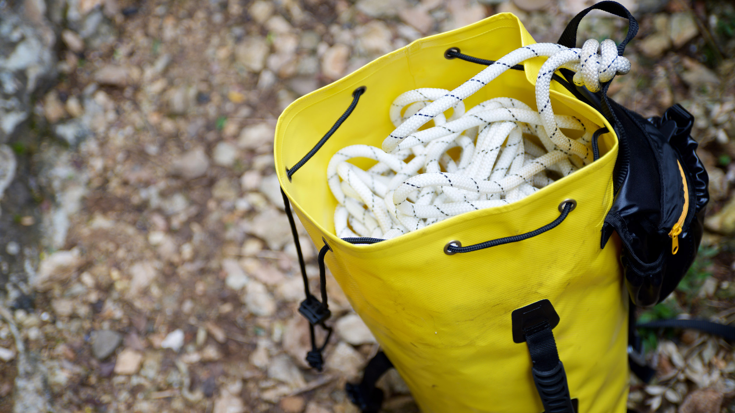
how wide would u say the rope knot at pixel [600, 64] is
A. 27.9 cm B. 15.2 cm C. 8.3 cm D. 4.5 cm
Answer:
D. 4.5 cm
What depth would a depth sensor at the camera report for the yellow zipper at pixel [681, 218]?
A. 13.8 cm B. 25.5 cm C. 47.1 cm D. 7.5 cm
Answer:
C. 47.1 cm
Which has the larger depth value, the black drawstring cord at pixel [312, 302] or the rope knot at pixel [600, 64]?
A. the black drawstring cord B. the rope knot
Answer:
A. the black drawstring cord
